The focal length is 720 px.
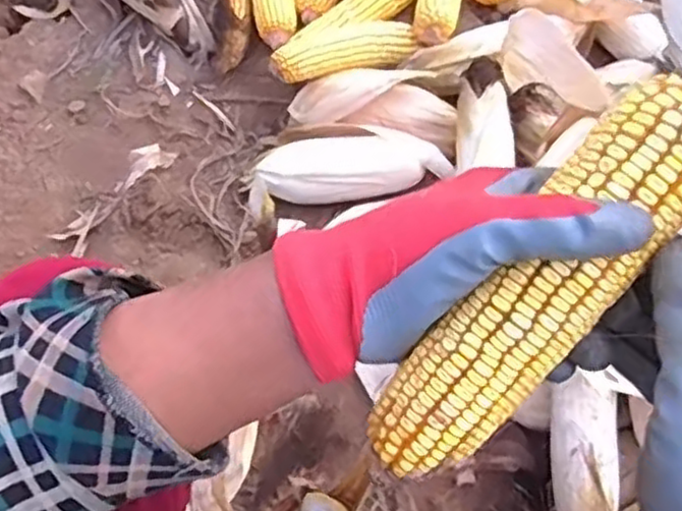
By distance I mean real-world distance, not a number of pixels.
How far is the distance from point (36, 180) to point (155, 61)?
21.9 cm

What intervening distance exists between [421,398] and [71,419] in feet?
0.449

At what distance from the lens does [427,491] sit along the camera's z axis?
0.721m

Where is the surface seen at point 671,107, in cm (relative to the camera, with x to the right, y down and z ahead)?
(12.8, -5.7, 27.4)

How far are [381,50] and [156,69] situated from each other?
0.305 m

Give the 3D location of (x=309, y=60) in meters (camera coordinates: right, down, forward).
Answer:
(-0.037, -0.230, 0.844)

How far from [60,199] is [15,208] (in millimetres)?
52

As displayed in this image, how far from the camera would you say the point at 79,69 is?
0.974m

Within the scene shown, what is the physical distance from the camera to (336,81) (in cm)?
84.5

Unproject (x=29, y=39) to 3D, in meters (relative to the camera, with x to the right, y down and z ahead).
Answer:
(-0.429, -0.298, 0.995)

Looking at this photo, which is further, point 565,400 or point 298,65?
point 298,65

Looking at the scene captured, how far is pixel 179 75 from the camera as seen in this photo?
3.117 ft

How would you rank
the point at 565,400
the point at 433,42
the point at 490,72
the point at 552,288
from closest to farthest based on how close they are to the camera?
the point at 552,288 < the point at 565,400 < the point at 490,72 < the point at 433,42

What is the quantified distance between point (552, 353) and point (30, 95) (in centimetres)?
87.3

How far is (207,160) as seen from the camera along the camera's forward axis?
89.5 cm

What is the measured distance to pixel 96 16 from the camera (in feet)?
3.296

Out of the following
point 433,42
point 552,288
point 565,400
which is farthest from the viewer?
point 433,42

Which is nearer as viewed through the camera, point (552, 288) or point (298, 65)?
point (552, 288)

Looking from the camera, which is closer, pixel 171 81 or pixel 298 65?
pixel 298 65

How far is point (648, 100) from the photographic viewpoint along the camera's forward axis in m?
0.279

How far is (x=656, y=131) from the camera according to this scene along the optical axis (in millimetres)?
273

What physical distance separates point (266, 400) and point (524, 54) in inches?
23.88

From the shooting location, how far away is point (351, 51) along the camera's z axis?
859 mm
